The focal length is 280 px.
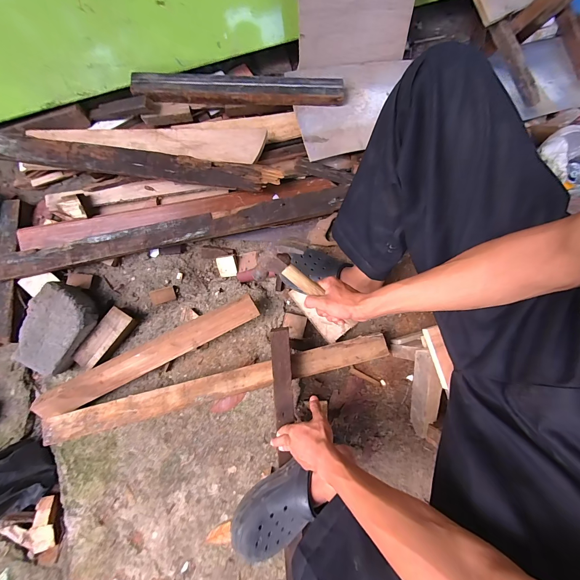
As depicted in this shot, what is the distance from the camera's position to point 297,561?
1.433 feet

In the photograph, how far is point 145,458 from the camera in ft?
2.279

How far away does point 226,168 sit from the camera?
680 millimetres

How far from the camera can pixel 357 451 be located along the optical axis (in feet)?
2.357

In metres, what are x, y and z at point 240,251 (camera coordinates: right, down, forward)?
(-0.143, -0.111, 0.796)

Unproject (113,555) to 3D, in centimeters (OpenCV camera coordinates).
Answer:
(-42.1, 63.4, 66.4)

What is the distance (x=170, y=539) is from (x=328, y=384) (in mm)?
529

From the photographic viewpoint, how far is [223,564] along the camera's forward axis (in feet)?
2.191

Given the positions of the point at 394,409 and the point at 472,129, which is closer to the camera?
the point at 472,129

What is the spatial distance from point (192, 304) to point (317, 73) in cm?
74.3

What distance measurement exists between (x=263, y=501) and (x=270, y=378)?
0.229 m

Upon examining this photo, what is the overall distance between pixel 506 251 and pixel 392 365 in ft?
1.609

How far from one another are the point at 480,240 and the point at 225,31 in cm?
80.3

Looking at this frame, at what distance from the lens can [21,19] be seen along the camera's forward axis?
589mm

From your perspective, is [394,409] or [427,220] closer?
[427,220]

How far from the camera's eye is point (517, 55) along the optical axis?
0.770 m

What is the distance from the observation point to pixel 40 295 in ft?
2.116

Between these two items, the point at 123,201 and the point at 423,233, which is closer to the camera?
the point at 423,233

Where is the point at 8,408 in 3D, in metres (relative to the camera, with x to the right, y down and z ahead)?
(-0.717, 0.301, 0.710)

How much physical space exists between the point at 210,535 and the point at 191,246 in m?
0.730

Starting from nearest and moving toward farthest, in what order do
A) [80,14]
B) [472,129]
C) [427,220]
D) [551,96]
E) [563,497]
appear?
[563,497] → [472,129] → [427,220] → [80,14] → [551,96]

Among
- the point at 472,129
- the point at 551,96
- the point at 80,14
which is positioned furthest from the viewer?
the point at 551,96

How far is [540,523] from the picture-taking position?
0.922 feet
